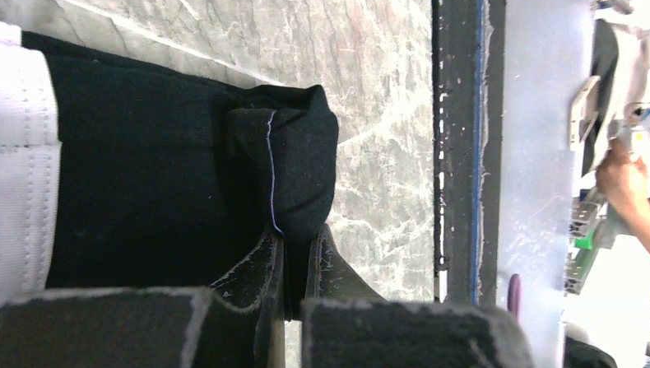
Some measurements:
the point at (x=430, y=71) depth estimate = 9.6 inches
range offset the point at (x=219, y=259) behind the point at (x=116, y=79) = 1.3 inches
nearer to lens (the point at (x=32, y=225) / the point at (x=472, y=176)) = the point at (x=32, y=225)
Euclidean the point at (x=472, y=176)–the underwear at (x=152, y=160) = 10.6 inches
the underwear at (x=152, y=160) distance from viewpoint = 4.4 inches
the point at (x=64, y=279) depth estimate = 3.7 inches
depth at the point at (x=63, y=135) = 3.6 inches
